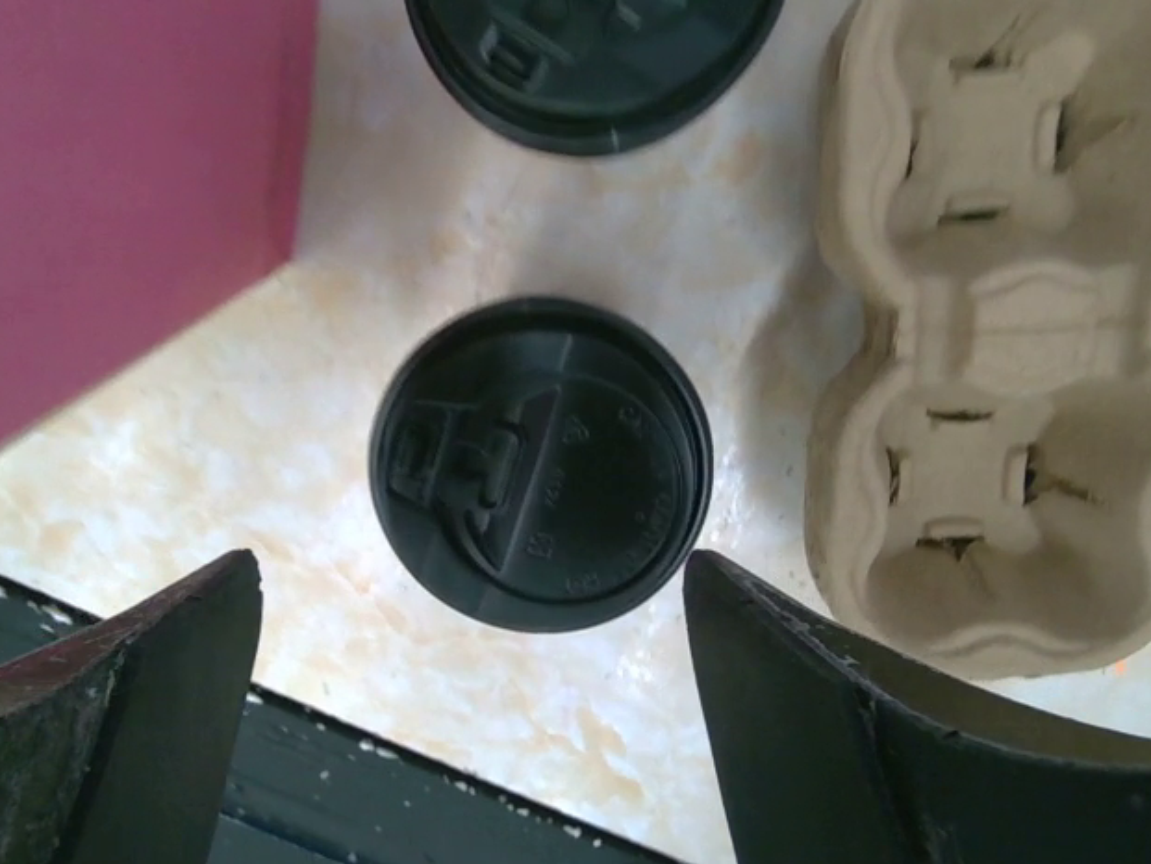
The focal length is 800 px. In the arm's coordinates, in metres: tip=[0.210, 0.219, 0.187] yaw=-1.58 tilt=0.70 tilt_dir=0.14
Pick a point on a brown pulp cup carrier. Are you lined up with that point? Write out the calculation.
Brown pulp cup carrier: at (1046, 139)
Going straight down, the gripper lands at: (502, 492)
Gap right in the image ~ 0.160 m
Gap up in the image ~ 0.099 m
Image right, in the arm's axes = (cos(yaw), sin(yaw)) = (cos(-1.58), sin(-1.58)) = (-0.009, -1.000)
Image up, in the arm's axes = (-sin(yaw), cos(yaw)) = (1.000, -0.009)
Move = gap right * image right + gap up * image up = 0.160 * (-0.009, -1.000) + 0.099 * (1.000, -0.009) = (0.098, -0.161) m
Goal = tip + move = (0.210, 0.219) + (0.098, -0.161) = (0.308, 0.058) m
Distance to move = sqrt(0.098**2 + (-0.161)**2) = 0.188 m
Lined up (within 0.02 m)? 0.188 >= 0.02, so no
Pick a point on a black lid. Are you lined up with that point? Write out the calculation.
Black lid: at (540, 462)
Going straight down, the gripper lands at: (502, 492)
Gap right in the image ~ 0.010 m
Gap up in the image ~ 0.008 m
Image right, in the arm's axes = (cos(yaw), sin(yaw)) = (cos(-1.58), sin(-1.58)) = (-0.009, -1.000)
Image up, in the arm's axes = (-sin(yaw), cos(yaw)) = (1.000, -0.009)
Move = gap right * image right + gap up * image up = 0.010 * (-0.009, -1.000) + 0.008 * (1.000, -0.009) = (0.008, -0.010) m
Goal = tip + move = (0.210, 0.219) + (0.008, -0.010) = (0.218, 0.209) m
Distance to move = sqrt(0.008**2 + (-0.010)**2) = 0.013 m
Lined up (within 0.02 m)? 0.013 < 0.02, so yes
